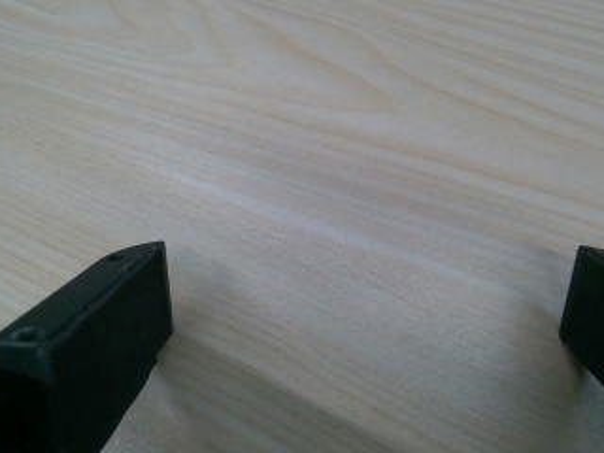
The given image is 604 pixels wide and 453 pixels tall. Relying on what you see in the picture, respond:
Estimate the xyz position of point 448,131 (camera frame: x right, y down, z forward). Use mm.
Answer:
(45, -29, 124)

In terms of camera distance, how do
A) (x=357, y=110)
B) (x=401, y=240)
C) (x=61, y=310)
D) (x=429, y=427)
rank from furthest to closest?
(x=357, y=110) > (x=401, y=240) > (x=429, y=427) > (x=61, y=310)

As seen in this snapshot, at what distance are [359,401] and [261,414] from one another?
0.022 metres

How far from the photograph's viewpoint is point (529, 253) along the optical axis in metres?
0.105

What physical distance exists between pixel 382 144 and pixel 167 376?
8.5 cm

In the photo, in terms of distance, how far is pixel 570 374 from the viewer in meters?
0.091

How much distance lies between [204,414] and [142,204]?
2.28 inches

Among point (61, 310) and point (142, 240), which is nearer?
point (61, 310)

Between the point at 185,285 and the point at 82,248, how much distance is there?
0.031 meters

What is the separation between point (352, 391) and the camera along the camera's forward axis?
9.2 cm

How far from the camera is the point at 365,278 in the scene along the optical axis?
0.340ft

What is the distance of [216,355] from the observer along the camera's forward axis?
9.7 cm

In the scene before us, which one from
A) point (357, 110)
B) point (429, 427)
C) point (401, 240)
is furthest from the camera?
point (357, 110)

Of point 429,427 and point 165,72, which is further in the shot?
point 165,72

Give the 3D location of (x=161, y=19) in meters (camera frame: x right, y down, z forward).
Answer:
(-0.051, -0.075, 0.151)

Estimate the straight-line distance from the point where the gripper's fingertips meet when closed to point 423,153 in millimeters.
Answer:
36

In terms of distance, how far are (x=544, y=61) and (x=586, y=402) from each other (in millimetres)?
109

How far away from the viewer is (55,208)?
0.383 feet

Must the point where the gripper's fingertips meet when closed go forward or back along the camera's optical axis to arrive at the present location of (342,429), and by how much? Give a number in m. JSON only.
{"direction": "back", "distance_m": 0.023}

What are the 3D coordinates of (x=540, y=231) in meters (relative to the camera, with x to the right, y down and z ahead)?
(0.065, 0.001, 0.107)

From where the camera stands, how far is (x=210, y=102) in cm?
13.2

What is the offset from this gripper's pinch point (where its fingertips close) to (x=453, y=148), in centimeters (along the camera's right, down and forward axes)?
(3.1, -3.0, 0.9)

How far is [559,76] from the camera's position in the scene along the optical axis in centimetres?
13.2

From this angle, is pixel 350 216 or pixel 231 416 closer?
pixel 231 416

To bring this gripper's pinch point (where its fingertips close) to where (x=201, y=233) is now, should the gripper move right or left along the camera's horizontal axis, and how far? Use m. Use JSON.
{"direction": "left", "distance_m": 0.042}

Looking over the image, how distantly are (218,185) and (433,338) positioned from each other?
70mm

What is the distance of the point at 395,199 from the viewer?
114mm
